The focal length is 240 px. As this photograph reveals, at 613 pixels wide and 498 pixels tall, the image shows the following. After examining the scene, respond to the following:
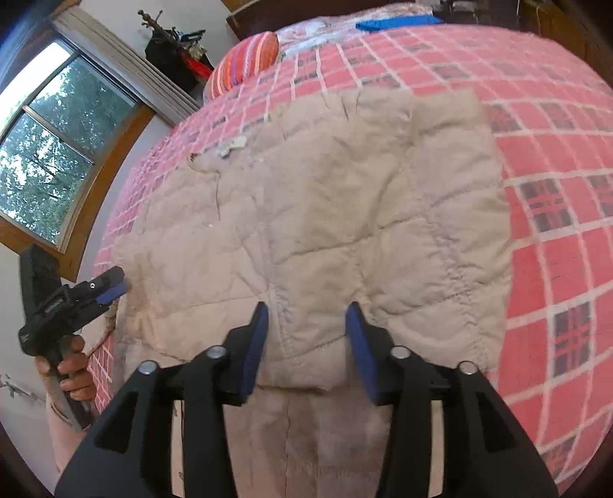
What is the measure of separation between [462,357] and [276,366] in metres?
0.110

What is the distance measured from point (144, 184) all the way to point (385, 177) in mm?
592

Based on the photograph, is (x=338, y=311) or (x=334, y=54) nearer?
(x=338, y=311)

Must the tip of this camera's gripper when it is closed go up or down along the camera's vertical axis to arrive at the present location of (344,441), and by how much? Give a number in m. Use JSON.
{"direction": "down", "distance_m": 0.076}

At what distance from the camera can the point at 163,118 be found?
1350mm

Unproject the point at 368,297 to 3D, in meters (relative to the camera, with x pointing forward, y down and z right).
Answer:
(0.134, 0.028, 0.036)

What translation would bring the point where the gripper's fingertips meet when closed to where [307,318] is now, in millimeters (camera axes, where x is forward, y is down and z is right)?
(5, 3, -1)

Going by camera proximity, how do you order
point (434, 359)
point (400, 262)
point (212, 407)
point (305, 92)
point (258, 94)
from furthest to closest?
point (258, 94)
point (305, 92)
point (400, 262)
point (434, 359)
point (212, 407)

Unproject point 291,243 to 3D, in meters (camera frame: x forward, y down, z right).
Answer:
(0.156, -0.005, -0.011)

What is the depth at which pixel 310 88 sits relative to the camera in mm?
274

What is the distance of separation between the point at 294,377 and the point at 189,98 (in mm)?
2061

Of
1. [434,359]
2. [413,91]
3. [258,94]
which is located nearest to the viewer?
[434,359]

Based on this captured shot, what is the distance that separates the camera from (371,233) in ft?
0.482

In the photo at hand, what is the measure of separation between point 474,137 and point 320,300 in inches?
6.76

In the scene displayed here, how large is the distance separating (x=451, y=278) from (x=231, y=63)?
4.505ft

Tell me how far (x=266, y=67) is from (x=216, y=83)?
11.31 inches

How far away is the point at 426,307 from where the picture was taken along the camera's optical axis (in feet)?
0.381

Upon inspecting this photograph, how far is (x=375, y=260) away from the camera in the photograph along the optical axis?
0.139 metres

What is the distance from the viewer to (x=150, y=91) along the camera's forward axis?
112.9 cm

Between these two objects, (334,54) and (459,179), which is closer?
(459,179)

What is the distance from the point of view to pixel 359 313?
10.8cm

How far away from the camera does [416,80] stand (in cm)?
19.3

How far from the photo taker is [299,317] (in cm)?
13.6

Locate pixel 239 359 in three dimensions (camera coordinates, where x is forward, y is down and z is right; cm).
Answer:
(7.8, 4.0, -2.5)

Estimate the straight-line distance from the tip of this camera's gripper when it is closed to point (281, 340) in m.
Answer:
0.027

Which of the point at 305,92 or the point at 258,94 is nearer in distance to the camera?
the point at 305,92

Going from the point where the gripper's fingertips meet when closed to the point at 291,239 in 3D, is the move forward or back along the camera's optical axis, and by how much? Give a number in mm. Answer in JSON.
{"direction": "forward", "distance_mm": 28}
